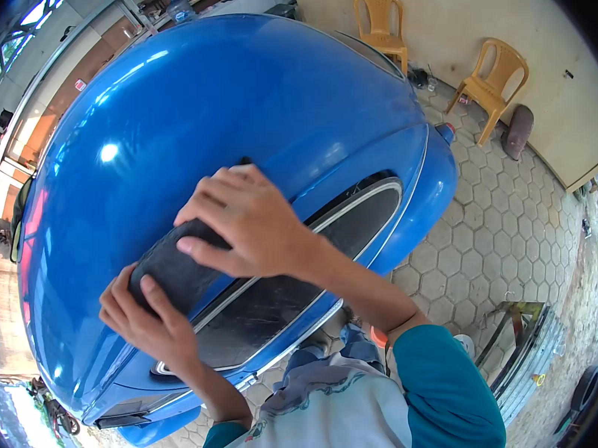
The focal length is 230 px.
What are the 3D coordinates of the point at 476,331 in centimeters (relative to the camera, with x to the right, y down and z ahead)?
(123.4, 71.3, 108.9)

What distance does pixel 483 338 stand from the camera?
1048 mm

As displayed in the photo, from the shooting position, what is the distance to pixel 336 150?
0.325 m

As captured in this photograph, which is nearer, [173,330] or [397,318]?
[173,330]

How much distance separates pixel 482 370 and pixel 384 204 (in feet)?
5.188

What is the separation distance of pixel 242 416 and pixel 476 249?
169.3cm

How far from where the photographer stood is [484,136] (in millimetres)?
1334

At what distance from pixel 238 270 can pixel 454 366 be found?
0.873 feet

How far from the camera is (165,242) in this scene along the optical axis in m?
0.195

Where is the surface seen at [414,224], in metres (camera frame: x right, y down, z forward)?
(0.440, 0.000, 0.794)

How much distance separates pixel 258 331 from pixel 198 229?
13.74 inches

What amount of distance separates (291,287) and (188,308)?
231 mm

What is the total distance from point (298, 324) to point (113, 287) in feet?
1.718

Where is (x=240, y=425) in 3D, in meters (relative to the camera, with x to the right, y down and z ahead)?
(-0.107, 0.387, 0.301)

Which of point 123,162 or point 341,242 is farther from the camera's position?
point 341,242

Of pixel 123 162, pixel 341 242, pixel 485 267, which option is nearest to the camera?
pixel 123 162

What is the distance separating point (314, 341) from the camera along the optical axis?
1.271 metres

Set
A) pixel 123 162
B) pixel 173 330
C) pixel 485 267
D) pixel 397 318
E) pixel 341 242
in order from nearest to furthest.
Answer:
pixel 173 330, pixel 123 162, pixel 397 318, pixel 341 242, pixel 485 267

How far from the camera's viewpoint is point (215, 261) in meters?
0.197

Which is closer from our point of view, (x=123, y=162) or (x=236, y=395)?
(x=123, y=162)

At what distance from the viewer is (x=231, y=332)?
1.257 feet

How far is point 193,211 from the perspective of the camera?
0.189 meters

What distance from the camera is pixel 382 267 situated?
839mm
